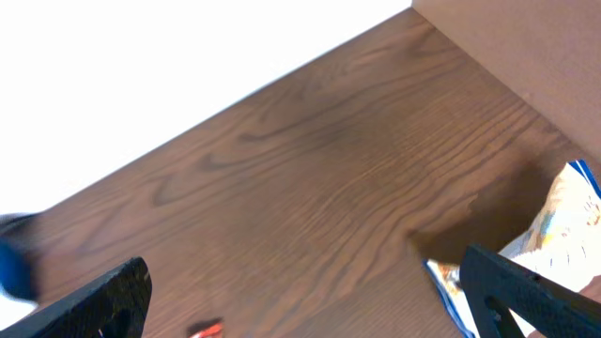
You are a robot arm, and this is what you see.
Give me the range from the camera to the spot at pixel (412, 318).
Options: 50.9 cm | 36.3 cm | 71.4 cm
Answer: 36.3 cm
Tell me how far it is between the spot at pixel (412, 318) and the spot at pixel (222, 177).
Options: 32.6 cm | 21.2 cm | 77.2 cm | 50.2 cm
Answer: 32.6 cm
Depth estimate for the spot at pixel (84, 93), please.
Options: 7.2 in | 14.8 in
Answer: 14.8 in
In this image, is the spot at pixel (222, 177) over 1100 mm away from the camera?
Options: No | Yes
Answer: No
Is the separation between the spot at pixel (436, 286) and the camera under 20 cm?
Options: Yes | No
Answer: No
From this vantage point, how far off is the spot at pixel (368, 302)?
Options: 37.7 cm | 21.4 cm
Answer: 37.7 cm
